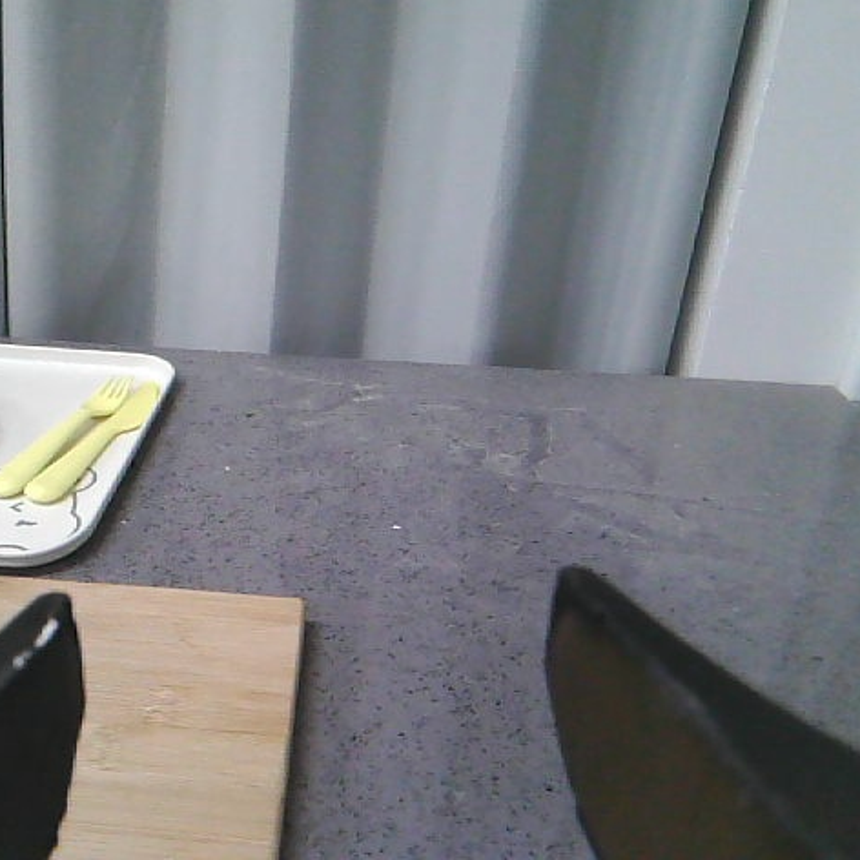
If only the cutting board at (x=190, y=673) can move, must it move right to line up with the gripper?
yes

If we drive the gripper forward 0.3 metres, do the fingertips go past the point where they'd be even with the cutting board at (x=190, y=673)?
yes

